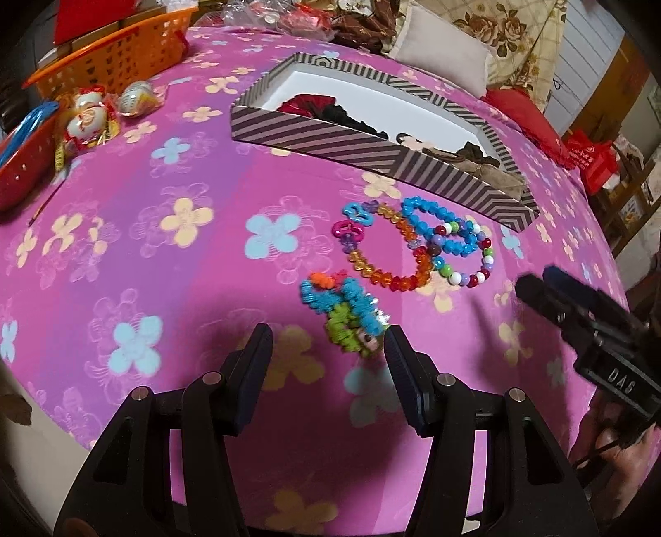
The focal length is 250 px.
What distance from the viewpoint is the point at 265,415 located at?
0.11m

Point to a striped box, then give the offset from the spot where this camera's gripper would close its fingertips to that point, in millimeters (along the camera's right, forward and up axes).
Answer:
(372,145), offset (37, 56, 136)

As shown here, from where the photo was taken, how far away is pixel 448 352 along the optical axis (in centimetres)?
14.7

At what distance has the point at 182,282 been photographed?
0.13 meters

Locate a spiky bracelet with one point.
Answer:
(347, 314)

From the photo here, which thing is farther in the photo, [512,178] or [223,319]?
[512,178]

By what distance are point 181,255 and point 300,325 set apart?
85 millimetres

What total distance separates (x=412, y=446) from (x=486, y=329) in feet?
0.34

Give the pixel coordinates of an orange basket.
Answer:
[116,62]

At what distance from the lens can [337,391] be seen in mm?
123

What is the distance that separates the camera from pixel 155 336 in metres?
0.11

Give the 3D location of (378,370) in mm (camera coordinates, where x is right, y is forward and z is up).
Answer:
(29, 133, -56)

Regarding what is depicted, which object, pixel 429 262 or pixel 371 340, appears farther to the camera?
pixel 429 262

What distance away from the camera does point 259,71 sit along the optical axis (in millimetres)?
300

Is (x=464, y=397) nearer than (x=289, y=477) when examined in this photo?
Yes

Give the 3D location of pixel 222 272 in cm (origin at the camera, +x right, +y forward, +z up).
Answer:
(-6.1, 14.1, -0.1)

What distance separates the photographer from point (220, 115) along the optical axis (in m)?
0.22

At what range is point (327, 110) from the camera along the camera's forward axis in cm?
20.8

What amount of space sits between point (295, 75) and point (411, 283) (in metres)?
0.34

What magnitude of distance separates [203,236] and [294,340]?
0.286 feet
